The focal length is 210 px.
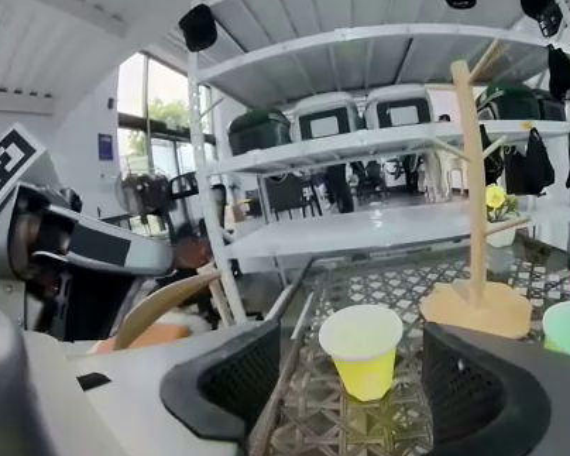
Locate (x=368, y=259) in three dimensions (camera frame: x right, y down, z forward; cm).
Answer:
(22.7, 8.8, 55.0)

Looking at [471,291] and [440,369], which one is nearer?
[440,369]

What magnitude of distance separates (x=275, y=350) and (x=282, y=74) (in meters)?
1.151

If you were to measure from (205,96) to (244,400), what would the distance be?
767.1 cm

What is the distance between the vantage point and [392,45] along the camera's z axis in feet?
2.169

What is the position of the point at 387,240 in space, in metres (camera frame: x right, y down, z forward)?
(0.376, 0.050, 0.727)

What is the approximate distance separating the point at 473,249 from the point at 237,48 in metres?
1.658

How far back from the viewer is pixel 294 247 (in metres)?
0.869

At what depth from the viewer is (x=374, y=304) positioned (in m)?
0.344

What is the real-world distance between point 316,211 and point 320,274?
208.9cm

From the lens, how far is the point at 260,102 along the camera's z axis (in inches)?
49.57

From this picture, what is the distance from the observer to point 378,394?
0.167 m

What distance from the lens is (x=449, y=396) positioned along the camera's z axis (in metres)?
0.050

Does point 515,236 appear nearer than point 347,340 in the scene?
No

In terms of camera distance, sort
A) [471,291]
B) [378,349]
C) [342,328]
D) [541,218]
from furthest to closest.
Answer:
[541,218] → [471,291] → [342,328] → [378,349]

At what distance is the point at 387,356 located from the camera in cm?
14.8

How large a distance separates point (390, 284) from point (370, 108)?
2.476 ft

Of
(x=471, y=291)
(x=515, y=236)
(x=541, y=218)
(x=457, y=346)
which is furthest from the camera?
(x=541, y=218)

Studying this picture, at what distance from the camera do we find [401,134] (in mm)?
627

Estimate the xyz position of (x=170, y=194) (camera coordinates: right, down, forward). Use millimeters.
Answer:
(-878, -246, 1600)

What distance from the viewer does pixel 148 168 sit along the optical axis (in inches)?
173.75

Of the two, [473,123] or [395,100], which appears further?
[395,100]

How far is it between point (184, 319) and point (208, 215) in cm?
65.7
